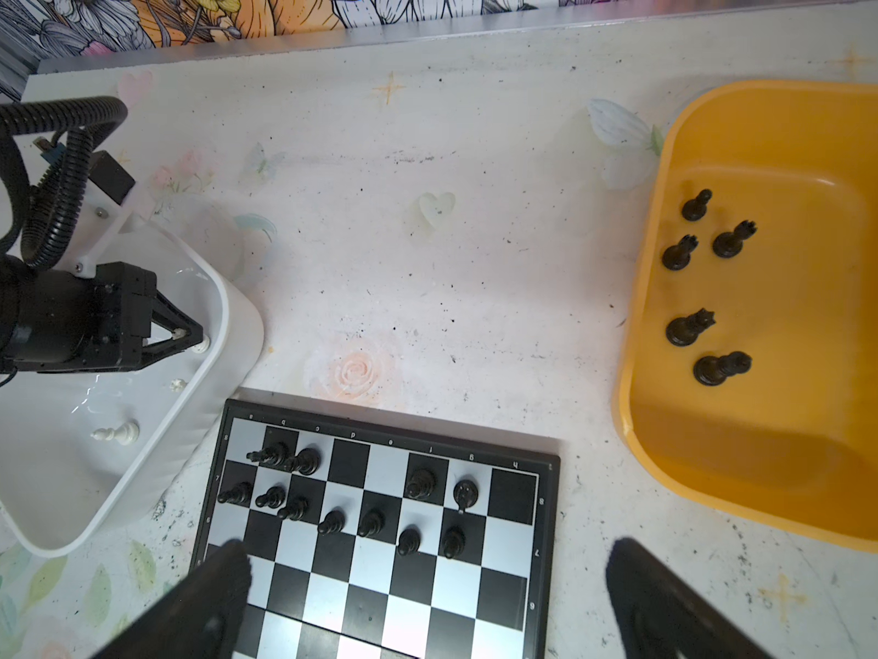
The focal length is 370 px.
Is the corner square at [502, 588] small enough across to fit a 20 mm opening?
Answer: Nope.
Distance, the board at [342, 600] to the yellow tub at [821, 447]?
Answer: 345 mm.
